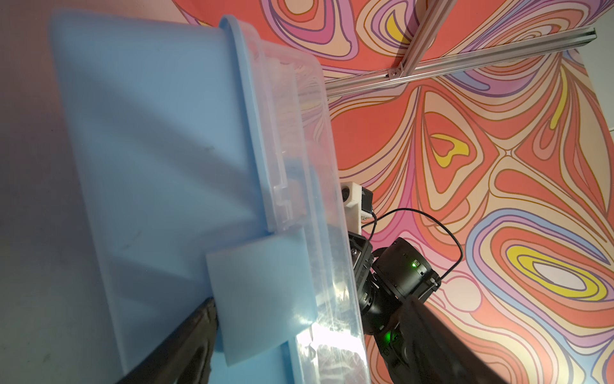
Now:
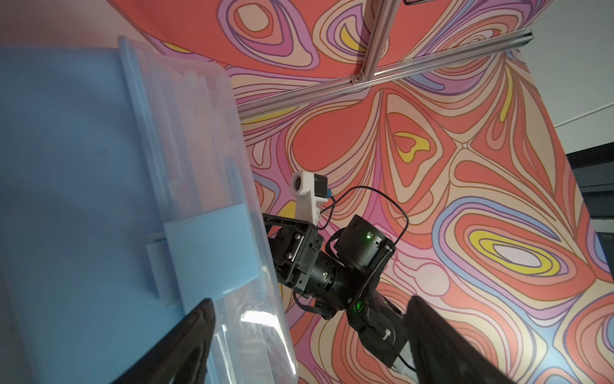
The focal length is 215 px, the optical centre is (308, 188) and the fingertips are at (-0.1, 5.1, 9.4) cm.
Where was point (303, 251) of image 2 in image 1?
[358, 268]
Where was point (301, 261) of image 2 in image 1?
[356, 280]
